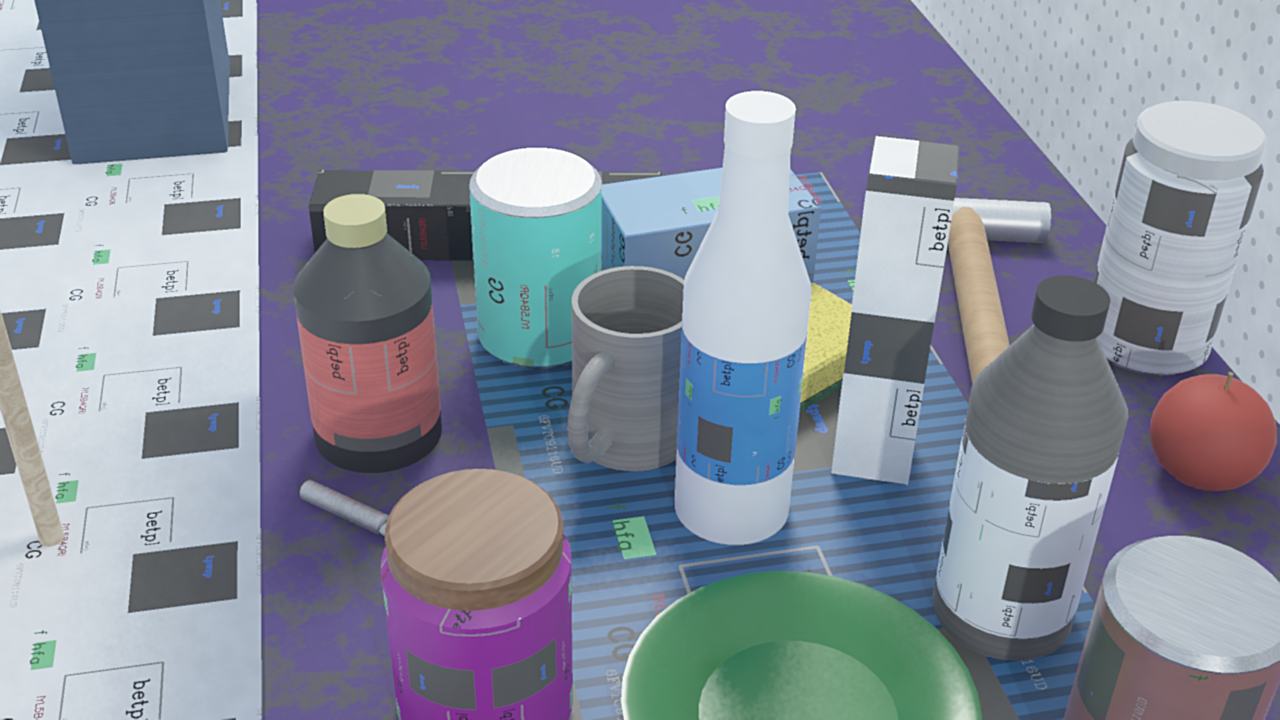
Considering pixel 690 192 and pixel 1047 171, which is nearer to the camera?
pixel 690 192

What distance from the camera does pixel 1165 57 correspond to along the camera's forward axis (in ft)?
4.293

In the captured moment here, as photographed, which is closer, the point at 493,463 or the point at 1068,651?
the point at 1068,651

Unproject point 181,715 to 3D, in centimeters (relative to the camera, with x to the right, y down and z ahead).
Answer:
(-47.5, 36.8, 156.0)

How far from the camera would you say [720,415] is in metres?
0.719

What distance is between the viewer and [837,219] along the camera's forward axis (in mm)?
1026

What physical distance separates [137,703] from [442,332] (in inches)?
33.90

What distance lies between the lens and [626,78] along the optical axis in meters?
1.195

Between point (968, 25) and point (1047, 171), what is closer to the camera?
point (1047, 171)

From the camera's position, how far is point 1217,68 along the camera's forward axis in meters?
1.233

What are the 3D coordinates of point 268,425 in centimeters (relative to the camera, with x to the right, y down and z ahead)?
(-20.6, 3.6, 83.7)

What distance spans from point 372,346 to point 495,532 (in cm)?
18.6

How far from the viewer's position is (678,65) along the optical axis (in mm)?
1215

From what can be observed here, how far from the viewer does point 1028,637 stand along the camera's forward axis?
69.7 centimetres

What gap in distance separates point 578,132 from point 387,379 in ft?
1.314

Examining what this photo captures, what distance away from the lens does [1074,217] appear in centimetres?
103.4

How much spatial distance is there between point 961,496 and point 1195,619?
0.420ft
